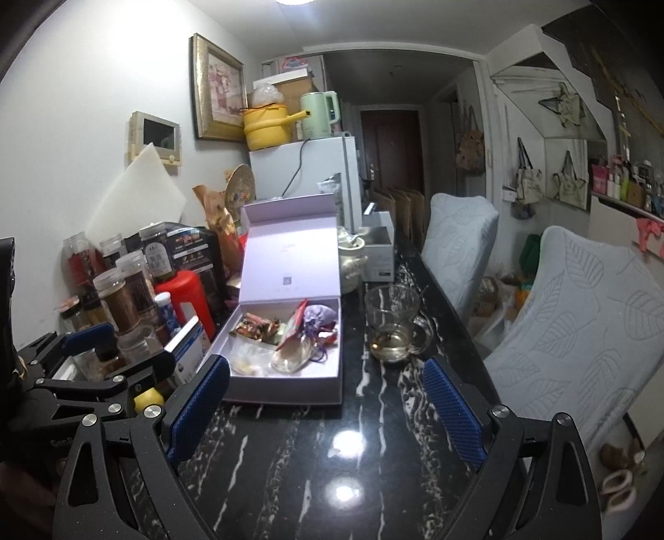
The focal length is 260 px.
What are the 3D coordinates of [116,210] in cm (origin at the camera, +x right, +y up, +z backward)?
(-50.4, 17.6, -44.4)

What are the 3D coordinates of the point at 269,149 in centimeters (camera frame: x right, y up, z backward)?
(-27.1, 63.5, -107.5)

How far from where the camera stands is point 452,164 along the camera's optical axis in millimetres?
2708

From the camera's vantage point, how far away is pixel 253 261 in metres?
0.579

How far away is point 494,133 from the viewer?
1.381 m

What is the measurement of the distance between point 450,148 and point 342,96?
1559 millimetres

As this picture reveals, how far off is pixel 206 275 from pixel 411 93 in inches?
133.22

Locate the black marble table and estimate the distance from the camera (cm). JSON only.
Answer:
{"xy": [332, 457], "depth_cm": 26.6}

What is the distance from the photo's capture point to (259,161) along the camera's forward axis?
3.620 ft

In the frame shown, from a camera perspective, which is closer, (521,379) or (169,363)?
(169,363)

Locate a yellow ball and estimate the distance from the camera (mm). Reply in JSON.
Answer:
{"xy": [149, 398], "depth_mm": 305}

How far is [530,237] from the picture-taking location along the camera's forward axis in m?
1.504

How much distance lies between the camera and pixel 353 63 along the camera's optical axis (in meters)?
1.589

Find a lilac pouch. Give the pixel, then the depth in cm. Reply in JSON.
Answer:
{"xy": [318, 318], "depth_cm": 45.2}

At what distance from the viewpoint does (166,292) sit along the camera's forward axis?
41.6 cm

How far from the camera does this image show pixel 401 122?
3231 mm

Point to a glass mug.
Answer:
[392,328]

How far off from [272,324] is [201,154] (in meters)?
0.782

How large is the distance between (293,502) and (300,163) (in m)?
1.197

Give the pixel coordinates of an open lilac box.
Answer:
(332, 374)

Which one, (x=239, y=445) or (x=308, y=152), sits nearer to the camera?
(x=239, y=445)
